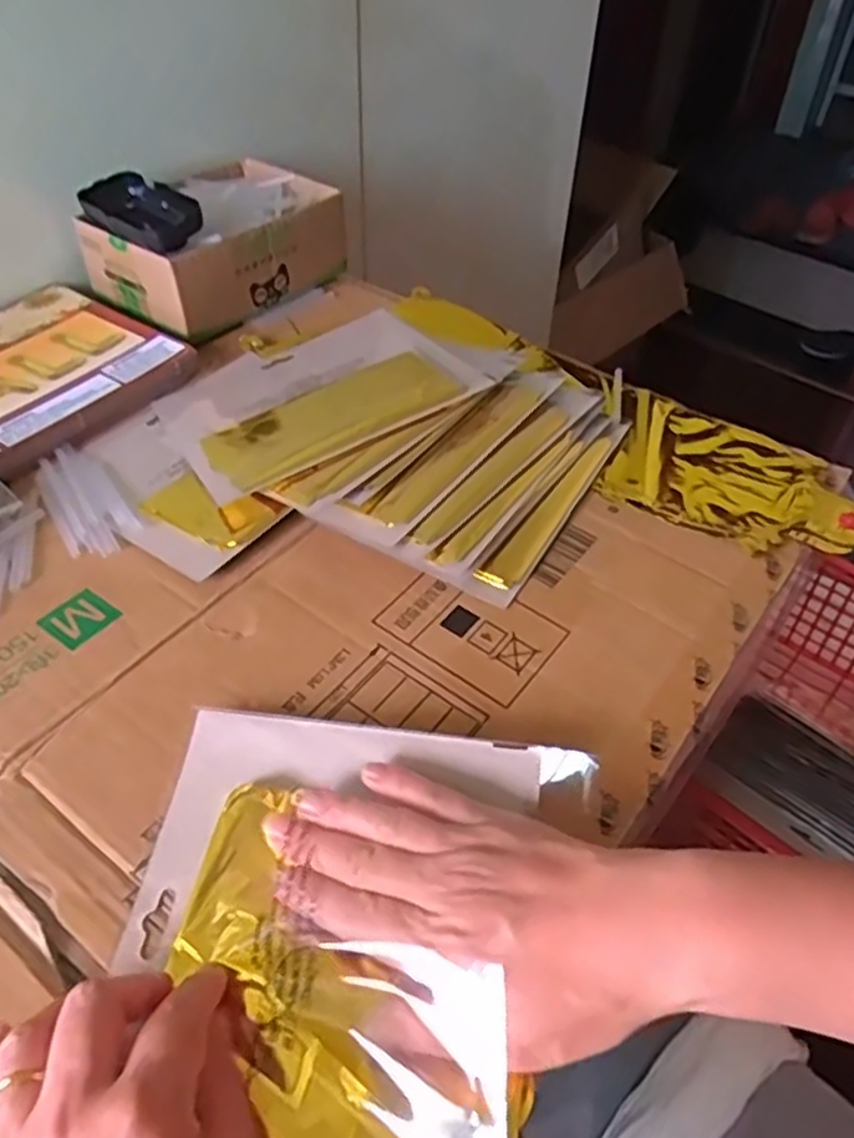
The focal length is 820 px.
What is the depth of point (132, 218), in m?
0.60
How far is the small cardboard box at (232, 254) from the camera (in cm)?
68.4
